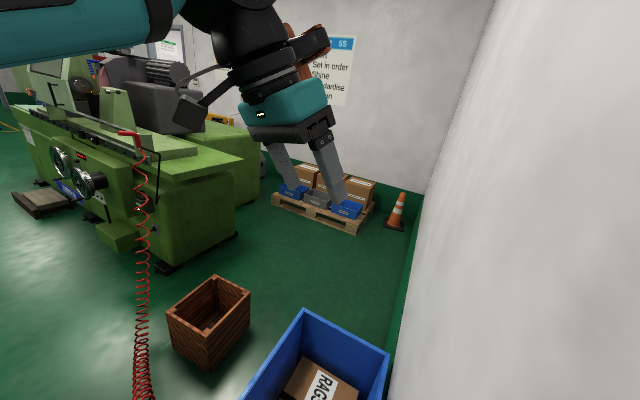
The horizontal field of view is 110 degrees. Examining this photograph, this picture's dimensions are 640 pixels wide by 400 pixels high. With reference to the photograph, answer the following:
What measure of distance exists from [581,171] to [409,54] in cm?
291.6

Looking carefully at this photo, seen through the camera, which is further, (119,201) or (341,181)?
(119,201)

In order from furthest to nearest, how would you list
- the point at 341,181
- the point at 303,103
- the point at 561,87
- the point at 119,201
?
1. the point at 119,201
2. the point at 561,87
3. the point at 341,181
4. the point at 303,103

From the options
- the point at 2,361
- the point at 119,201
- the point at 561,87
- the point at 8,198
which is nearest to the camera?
the point at 561,87

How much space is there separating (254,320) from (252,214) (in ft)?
4.655

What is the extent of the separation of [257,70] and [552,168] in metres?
0.360

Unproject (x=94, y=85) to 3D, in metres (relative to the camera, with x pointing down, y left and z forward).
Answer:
(-1.008, 1.984, 1.994)

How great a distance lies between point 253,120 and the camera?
25.7 cm

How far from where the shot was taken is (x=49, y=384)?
1062 mm

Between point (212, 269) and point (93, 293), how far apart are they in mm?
719

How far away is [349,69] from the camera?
2.870 metres

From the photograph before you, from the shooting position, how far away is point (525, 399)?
0.662ft

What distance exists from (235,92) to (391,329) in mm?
3957

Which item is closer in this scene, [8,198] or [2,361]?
[2,361]

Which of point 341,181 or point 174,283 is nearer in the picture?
point 341,181

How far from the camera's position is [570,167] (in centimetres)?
24.7

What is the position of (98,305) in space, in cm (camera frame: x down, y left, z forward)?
(67.0, 140.7, 143.9)

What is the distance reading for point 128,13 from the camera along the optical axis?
0.452 ft

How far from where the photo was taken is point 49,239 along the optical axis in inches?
74.56

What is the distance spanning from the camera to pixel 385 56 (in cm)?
265.5

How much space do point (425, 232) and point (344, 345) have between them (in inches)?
32.29

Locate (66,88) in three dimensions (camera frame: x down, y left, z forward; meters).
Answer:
(-0.706, 1.605, 1.435)

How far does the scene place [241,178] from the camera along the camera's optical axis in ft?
8.512
